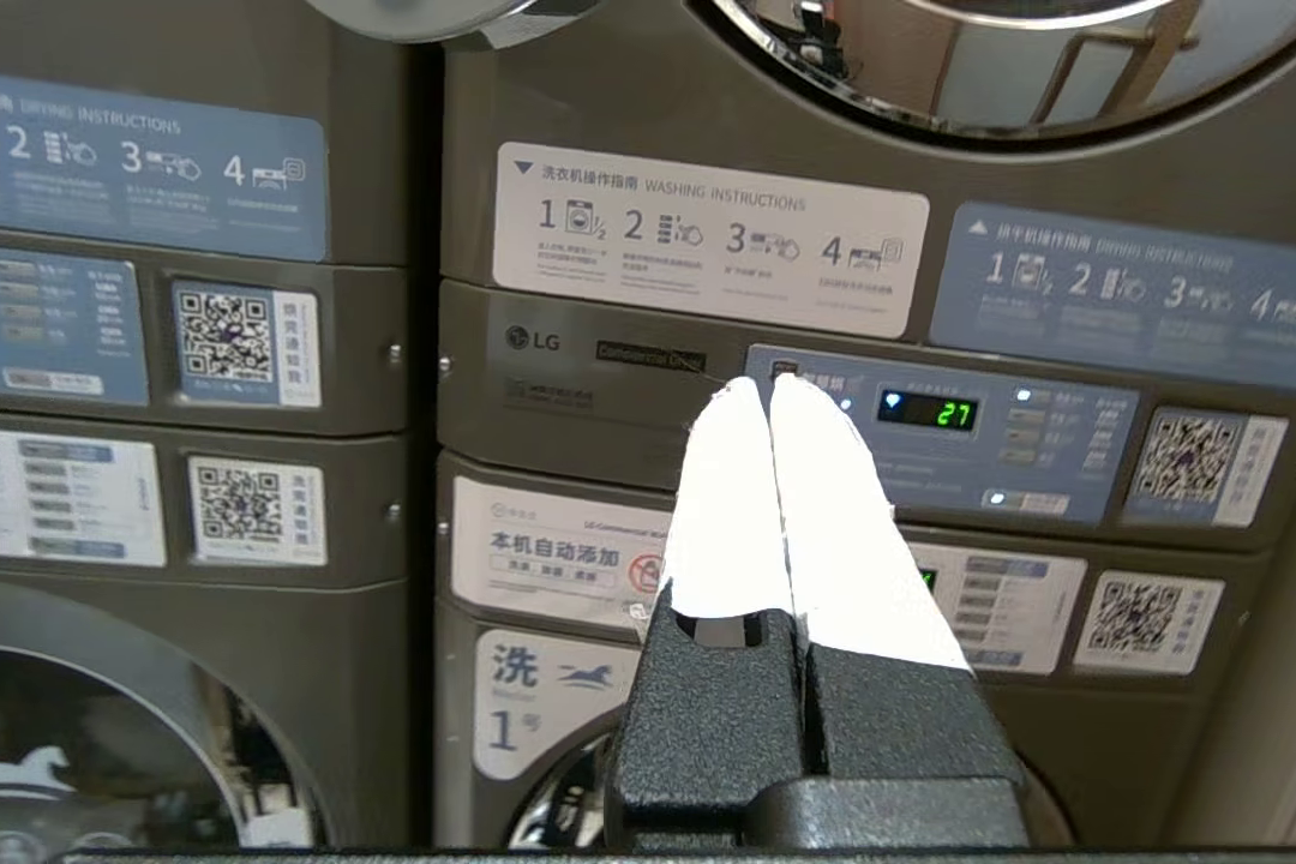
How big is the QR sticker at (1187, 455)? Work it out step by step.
Actual size ≈ 6.5 cm
Endpoints: (1183, 500), (1191, 416)
Size in pixels = √((1191 - 1183)² + (500 - 416)²) = 84 px
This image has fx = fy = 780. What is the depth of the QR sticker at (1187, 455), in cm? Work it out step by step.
Depth = focal length · actual size / size in pixels = 780 · 6.5 / 84 = 60.4 cm
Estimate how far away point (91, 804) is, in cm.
69.1
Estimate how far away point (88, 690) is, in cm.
65.5
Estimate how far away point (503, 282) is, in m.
0.53
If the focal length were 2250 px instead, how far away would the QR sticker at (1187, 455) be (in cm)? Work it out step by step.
Depth = focal length · actual size / size in pixels = 2250 · 6.5 / 84 = 174.1 cm
